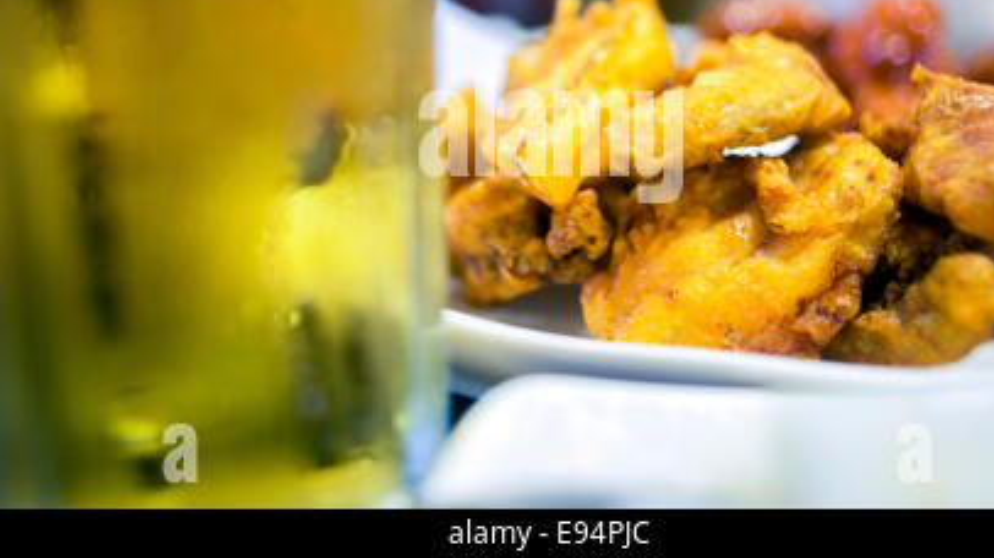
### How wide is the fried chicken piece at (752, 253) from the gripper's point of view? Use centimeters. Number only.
4.3

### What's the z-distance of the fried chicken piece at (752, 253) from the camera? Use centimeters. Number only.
34.7

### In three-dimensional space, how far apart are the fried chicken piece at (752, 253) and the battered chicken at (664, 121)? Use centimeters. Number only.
3.3

